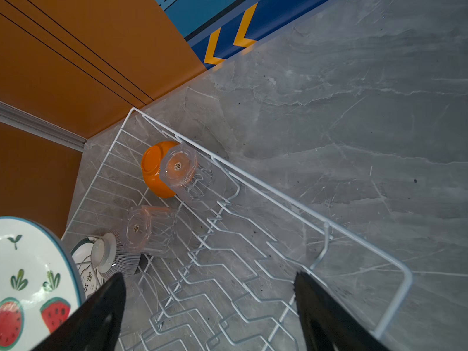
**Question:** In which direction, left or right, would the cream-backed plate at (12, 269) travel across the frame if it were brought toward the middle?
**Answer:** right

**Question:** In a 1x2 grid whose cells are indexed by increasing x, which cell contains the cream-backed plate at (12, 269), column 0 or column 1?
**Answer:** column 0

